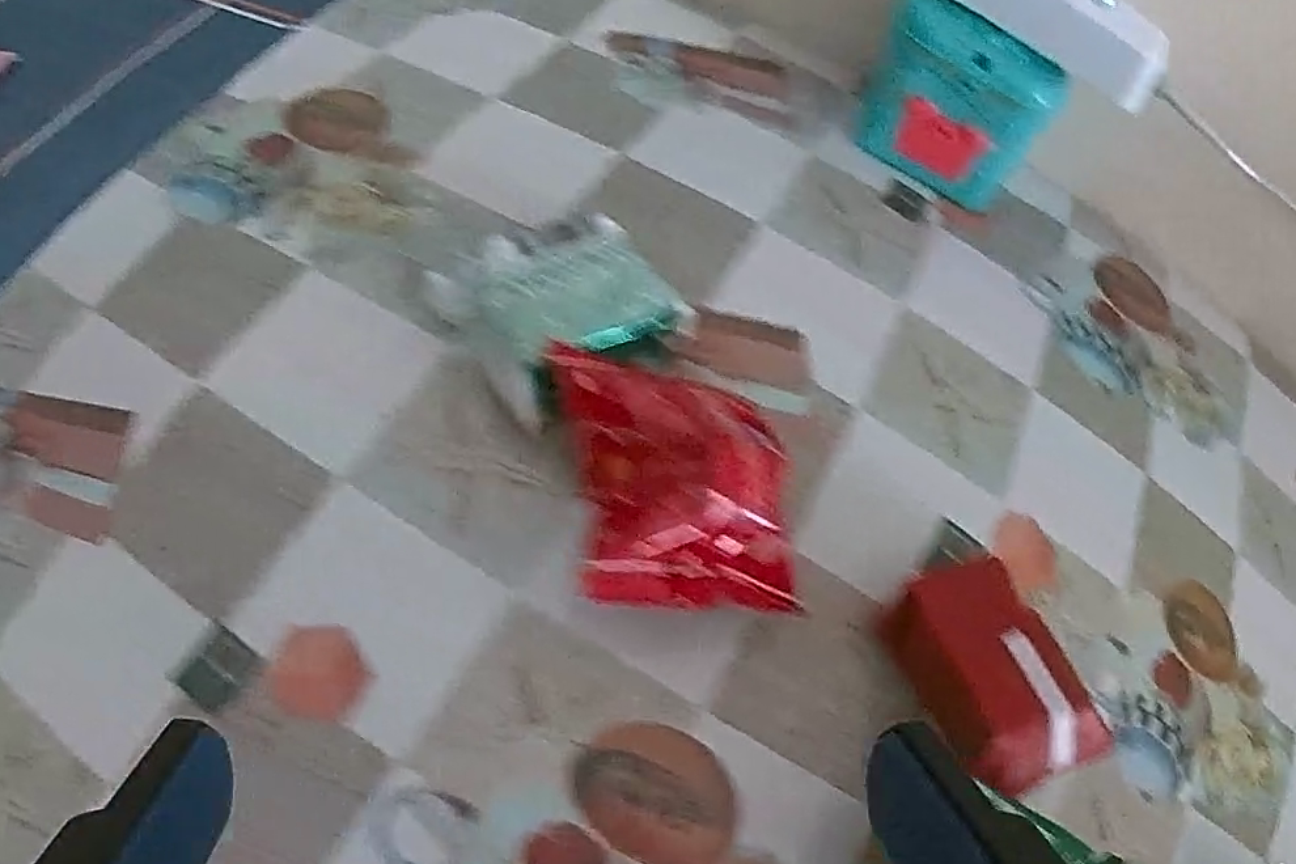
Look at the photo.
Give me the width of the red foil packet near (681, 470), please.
2.4 inches

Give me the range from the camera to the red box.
8.1 inches

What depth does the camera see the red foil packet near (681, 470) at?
8.5 inches

